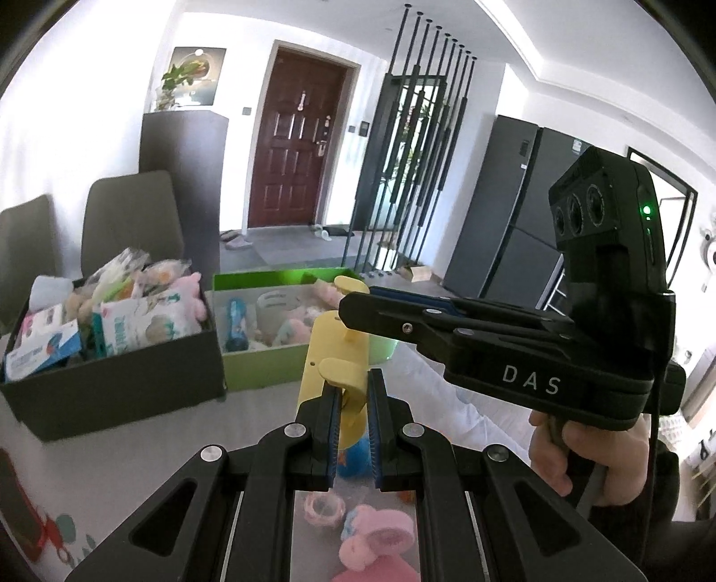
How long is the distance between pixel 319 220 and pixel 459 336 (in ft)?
10.747

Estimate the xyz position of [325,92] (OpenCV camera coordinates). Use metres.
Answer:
(-0.333, -2.293, 2.325)

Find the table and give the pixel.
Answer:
(134, 430)

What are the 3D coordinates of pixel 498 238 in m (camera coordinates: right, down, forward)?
(1.135, -0.516, 1.943)

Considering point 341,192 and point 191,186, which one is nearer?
point 191,186

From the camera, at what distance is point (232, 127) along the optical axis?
194.6 cm

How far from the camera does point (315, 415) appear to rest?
0.307ft

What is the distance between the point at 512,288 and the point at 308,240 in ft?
6.657

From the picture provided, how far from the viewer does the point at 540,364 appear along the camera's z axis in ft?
0.240

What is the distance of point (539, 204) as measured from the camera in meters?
1.604

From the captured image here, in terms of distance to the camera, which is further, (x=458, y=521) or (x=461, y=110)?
(x=461, y=110)

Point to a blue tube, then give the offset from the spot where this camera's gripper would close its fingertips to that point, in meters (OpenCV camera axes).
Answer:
(235, 324), offset (-0.186, -0.003, 0.264)

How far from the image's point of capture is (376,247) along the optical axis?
2.466 m

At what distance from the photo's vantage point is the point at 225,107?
5.833ft

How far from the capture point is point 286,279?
48.7 cm

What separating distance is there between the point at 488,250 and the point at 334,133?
208.9 centimetres

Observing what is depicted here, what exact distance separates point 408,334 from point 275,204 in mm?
3060

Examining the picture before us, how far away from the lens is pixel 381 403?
98mm

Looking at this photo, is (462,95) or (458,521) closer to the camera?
(458,521)
